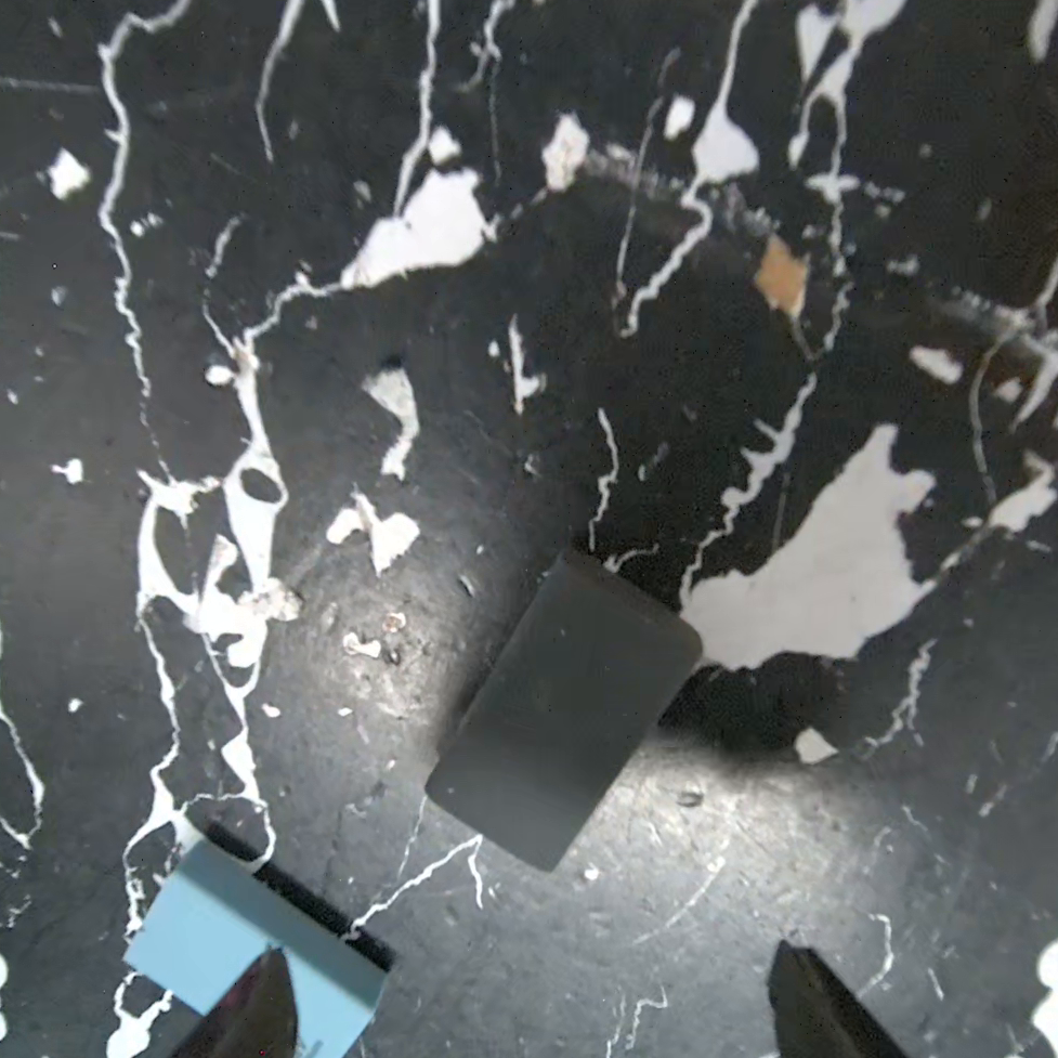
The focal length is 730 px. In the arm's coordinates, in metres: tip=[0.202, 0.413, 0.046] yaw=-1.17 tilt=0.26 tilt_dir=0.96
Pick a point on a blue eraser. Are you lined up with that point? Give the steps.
Blue eraser: at (220, 918)
Spot straight below the gripper: (565, 867)
Gap right in the image ~ -0.062 m
Gap up in the image ~ -0.016 m
Image right, in the arm's axes = (cos(yaw), sin(yaw)) = (cos(-1.17), sin(-1.17)) = (0.390, -0.921)
Image up, in the arm's axes = (-sin(yaw), cos(yaw)) = (0.921, 0.390)
Move = gap right * image right + gap up * image up = -0.062 * (0.390, -0.921) + (-0.016) * (0.921, 0.390) = (-0.039, 0.051) m
New position = tip + move = (0.202, 0.413) + (-0.039, 0.051) = (0.163, 0.464) m
Length of the move = sqrt((-0.039)**2 + 0.051**2) = 0.064 m
Lined up (within 0.02 m)? 0.064 >= 0.02, so no
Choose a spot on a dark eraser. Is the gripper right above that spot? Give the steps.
Dark eraser: at (596, 661)
Spot straight below the gripper: (565, 867)
Gap right in the image ~ 0.004 m
Gap up in the image ~ 0.034 m
Image right, in the arm's axes = (cos(yaw), sin(yaw)) = (cos(-1.17), sin(-1.17)) = (0.390, -0.921)
Image up, in the arm's axes = (-sin(yaw), cos(yaw)) = (0.921, 0.390)
Move = gap right * image right + gap up * image up = 0.004 * (0.390, -0.921) + 0.034 * (0.921, 0.390) = (0.033, 0.010) m
New position = tip + move = (0.202, 0.413) + (0.033, 0.010) = (0.235, 0.423) m
Length of the move = sqrt(0.033**2 + 0.010**2) = 0.034 m
Lined up (within 0.02 m)? 0.034 >= 0.02, so no
